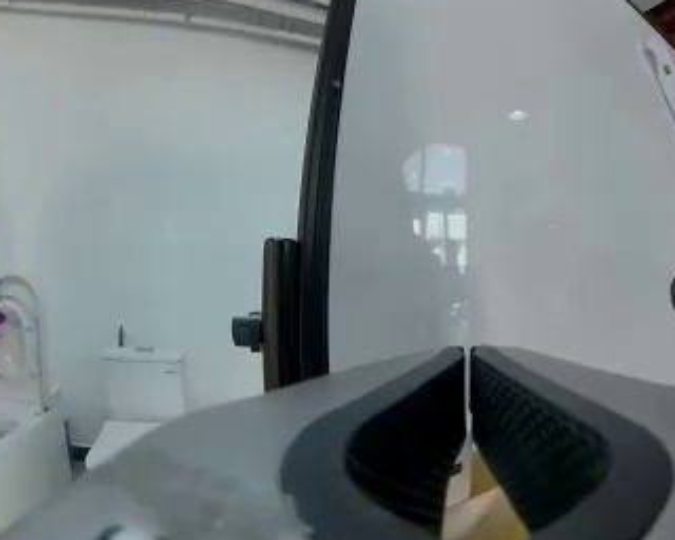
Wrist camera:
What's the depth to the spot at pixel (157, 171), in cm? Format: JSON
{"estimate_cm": 168.4}

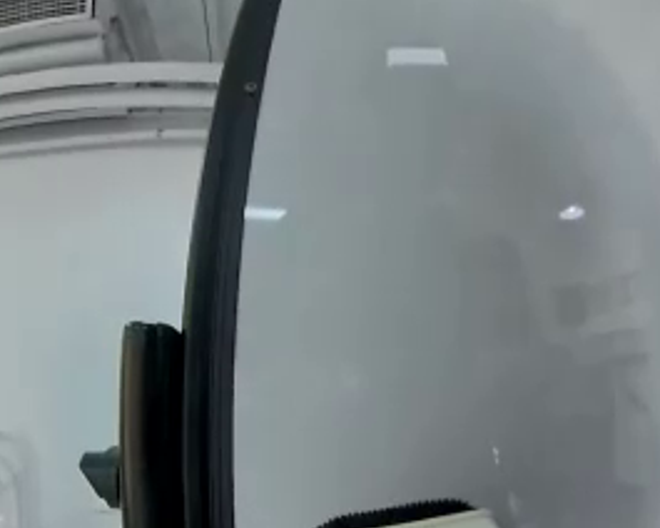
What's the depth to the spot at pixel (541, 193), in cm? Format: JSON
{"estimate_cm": 19.2}

